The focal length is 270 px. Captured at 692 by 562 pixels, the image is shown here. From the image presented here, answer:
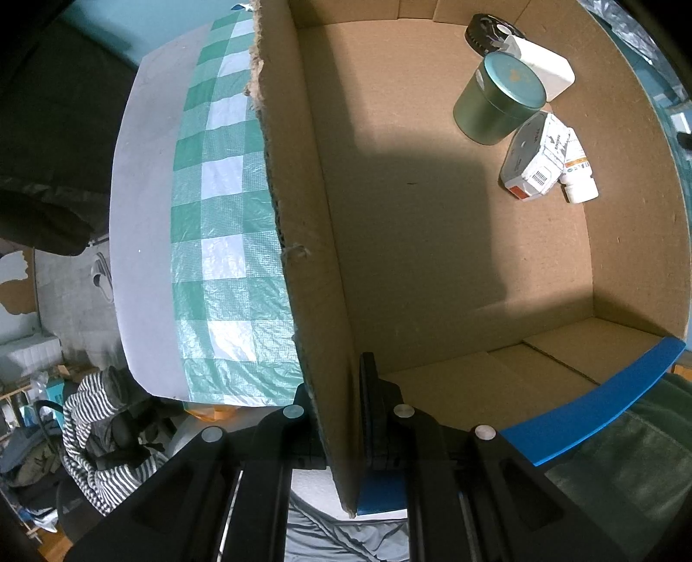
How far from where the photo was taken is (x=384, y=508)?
6.3cm

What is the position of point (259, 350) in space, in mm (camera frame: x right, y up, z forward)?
(-60, -42, 178)

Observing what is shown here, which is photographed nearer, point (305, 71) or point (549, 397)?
point (549, 397)

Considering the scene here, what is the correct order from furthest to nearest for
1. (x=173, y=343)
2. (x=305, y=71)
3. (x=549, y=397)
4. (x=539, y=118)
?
1. (x=173, y=343)
2. (x=305, y=71)
3. (x=539, y=118)
4. (x=549, y=397)

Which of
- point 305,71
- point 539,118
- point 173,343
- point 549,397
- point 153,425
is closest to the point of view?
point 549,397

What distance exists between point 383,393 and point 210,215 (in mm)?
165

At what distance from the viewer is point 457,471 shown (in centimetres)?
6.2

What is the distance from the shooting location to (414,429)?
2.68 inches

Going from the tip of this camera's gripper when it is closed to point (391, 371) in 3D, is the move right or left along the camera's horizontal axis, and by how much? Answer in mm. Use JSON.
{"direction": "right", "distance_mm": 32}

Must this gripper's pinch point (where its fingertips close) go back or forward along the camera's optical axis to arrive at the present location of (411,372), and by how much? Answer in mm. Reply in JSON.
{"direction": "forward", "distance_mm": 33}

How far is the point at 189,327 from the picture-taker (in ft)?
0.59

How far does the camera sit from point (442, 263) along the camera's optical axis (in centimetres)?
16.4

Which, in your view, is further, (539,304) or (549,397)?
(539,304)

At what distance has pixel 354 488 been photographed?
69 millimetres

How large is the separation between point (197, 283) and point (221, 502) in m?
0.16

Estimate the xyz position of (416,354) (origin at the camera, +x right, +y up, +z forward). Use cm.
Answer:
(4.9, -4.3, 17.0)

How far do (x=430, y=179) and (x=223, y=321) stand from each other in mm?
174

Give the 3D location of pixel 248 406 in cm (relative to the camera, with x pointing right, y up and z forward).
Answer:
(-7.6, -9.1, 18.6)

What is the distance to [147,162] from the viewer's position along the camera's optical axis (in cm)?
16.7

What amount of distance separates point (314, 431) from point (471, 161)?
0.607 feet

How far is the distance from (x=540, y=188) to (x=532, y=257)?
60 millimetres

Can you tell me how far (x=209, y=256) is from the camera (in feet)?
0.57

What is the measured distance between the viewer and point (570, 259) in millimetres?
157

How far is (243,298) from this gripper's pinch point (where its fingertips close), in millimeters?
88

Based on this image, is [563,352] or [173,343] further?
[173,343]

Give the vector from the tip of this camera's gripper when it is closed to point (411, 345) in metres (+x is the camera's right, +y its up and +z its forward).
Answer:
(0.045, -0.002, 0.039)

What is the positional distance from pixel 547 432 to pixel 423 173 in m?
0.16
